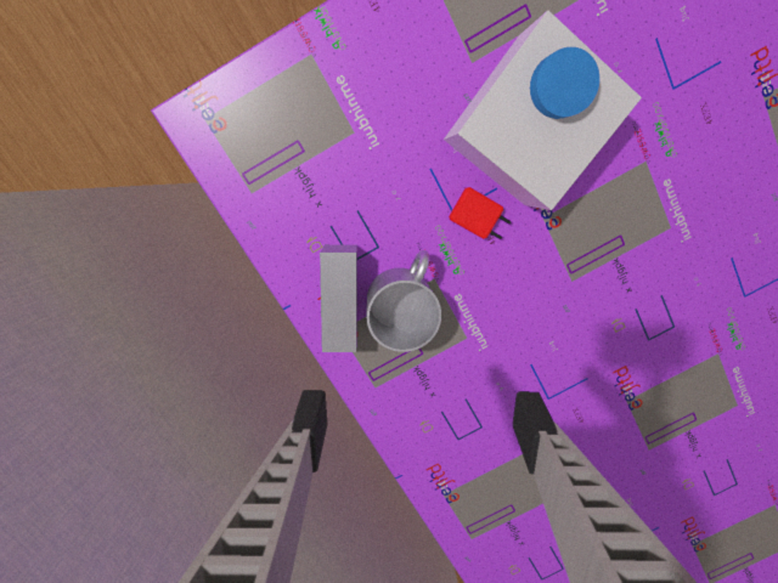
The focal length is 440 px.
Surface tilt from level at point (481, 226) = 1 degree
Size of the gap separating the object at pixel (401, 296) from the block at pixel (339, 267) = 0.011 m
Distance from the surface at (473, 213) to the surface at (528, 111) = 0.115 m
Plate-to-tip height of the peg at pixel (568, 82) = 0.017 m
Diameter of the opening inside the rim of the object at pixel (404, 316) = 0.071 m
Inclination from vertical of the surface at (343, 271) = 90 degrees
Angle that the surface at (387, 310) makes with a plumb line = 90 degrees
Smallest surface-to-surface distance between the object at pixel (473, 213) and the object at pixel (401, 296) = 0.045 m
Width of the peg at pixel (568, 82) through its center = 0.055 m
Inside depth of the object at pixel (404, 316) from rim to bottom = 0.064 m
